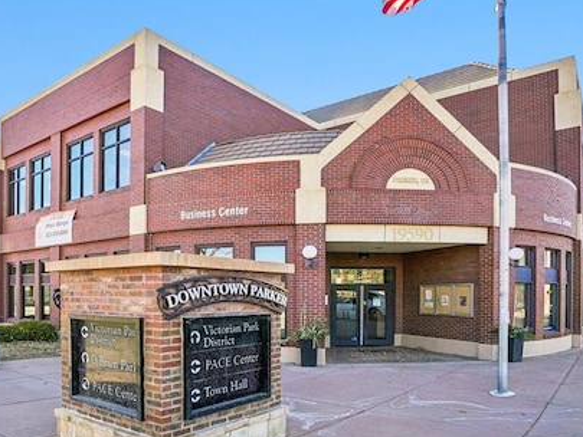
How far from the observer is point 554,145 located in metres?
22.1

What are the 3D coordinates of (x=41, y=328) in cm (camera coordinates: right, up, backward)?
(-859, -377, -2052)

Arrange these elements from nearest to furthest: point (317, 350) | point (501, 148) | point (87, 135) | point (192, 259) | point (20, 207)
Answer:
point (192, 259), point (501, 148), point (317, 350), point (87, 135), point (20, 207)

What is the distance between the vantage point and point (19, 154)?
94.5 ft

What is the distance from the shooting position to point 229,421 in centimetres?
732

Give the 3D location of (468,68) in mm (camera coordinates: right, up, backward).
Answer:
(8789, 7500, -30214)

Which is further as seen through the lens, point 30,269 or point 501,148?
point 30,269

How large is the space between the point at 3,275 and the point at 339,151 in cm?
2051

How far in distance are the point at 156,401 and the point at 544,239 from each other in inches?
627

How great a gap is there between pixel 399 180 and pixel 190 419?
1125cm

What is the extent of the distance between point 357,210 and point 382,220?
71cm

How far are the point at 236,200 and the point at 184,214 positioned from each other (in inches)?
80.1

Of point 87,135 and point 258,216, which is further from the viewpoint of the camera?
point 87,135

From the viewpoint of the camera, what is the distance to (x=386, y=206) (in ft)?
54.0

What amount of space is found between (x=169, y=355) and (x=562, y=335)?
1720 centimetres

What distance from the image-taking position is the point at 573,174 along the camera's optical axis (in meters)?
22.0

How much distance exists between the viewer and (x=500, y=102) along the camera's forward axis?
1190cm

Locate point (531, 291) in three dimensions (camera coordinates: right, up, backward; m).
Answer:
(7.27, -2.18, -18.91)

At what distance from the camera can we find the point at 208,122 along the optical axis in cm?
2217

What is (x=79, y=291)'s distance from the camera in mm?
7674

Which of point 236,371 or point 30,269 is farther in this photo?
point 30,269

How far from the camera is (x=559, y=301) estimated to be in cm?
2033

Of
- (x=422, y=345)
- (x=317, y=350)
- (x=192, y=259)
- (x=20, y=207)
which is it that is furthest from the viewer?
(x=20, y=207)
